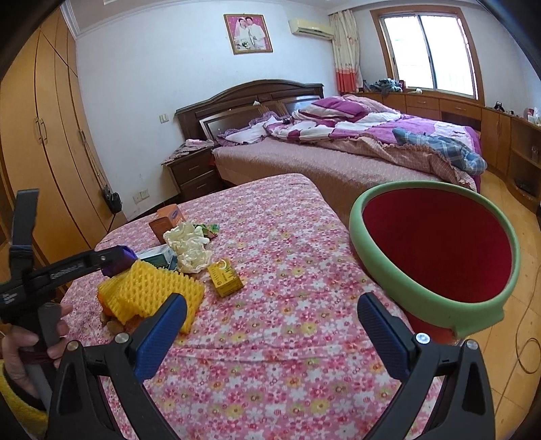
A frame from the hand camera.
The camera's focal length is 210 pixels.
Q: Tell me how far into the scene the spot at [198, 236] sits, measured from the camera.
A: about 259 millimeters
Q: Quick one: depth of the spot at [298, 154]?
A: about 1006 millimeters
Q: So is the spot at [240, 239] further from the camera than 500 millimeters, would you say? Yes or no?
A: no
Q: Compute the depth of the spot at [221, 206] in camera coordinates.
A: about 395 millimeters
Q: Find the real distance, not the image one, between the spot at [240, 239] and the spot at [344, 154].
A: about 751 millimeters
